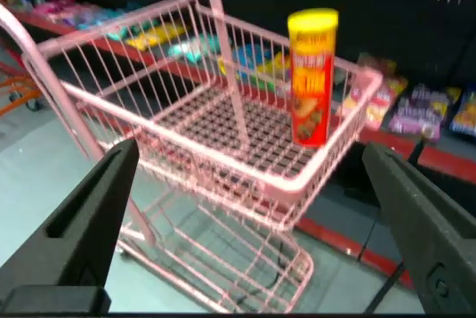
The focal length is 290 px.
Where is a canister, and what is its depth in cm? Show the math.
Location: (311, 77)
Endpoints: (291, 77), (333, 77)
Size in the image = 333 − 291 = 42 px
Physical size ≈ 6.3 cm
Depth = focal length × physical size / size in the image = 290 × 6.3 / 42 = 43.5 cm
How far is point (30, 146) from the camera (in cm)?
148.8
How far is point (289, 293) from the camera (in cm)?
91.3
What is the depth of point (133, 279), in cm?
97.1
